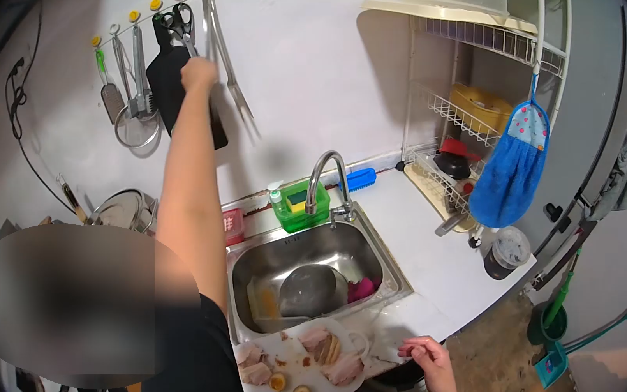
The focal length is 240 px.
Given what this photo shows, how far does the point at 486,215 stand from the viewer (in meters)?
0.457

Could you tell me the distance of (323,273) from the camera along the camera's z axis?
681mm

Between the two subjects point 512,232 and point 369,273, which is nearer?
point 512,232

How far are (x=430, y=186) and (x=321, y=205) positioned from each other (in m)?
0.391

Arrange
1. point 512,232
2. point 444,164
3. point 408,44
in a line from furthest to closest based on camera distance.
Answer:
point 444,164
point 408,44
point 512,232

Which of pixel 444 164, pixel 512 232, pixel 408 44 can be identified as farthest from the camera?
pixel 444 164

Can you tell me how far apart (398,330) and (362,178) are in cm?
49.9

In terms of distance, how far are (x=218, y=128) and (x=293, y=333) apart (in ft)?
1.603

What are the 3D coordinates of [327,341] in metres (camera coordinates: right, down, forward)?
(0.030, 0.317, 0.449)

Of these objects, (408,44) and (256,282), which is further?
(256,282)

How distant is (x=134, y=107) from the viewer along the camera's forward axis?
0.414 m

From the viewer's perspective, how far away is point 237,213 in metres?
0.730

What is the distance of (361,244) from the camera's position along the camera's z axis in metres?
0.712

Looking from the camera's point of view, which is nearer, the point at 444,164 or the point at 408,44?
the point at 408,44

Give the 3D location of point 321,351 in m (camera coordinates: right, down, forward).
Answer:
(0.017, 0.334, 0.436)

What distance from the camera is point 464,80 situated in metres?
0.623

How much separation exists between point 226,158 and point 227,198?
0.146m

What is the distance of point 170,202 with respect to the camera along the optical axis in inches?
7.85

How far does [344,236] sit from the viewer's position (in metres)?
0.751

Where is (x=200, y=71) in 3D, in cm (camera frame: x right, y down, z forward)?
(-18.4, -20.3, 31.7)

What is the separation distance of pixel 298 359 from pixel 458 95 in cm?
76.1

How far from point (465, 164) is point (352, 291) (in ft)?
1.857

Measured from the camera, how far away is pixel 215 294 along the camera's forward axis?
0.180 meters
